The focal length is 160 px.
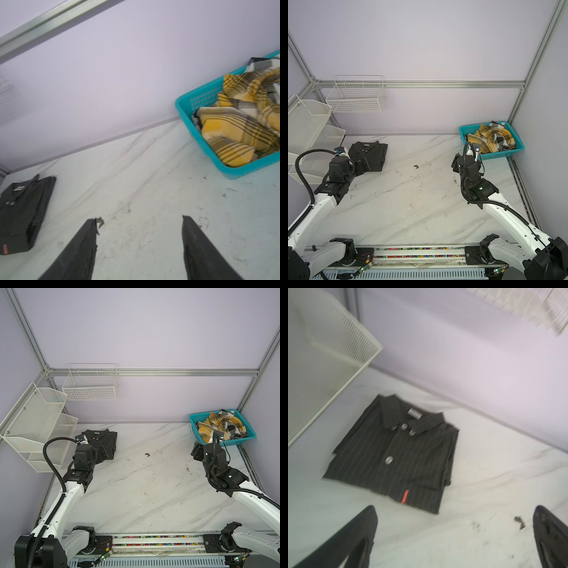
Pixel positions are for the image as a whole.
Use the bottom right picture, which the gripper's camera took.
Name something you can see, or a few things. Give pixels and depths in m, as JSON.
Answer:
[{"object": "dark pinstriped shirt", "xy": [396, 455], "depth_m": 0.341}]

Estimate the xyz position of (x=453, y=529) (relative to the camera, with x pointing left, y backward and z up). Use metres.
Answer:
(-0.055, -0.327, -0.200)

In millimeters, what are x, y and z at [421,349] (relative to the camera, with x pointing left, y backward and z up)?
(15, -451, 207)

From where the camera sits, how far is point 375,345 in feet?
0.92

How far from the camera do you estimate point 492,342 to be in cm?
37.0

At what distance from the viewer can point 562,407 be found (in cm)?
41.9

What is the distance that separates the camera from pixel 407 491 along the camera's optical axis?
31.8cm

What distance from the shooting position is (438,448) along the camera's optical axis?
37.7cm

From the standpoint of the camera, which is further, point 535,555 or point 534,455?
point 534,455

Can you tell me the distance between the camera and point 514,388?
0.43m

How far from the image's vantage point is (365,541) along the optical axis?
9.2 centimetres

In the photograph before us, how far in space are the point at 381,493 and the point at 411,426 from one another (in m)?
0.14

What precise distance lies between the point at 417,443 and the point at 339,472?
0.485 ft

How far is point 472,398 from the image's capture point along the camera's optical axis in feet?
1.67

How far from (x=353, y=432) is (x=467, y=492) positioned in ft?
0.93

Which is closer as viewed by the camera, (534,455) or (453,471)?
(453,471)

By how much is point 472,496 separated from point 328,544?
348 millimetres
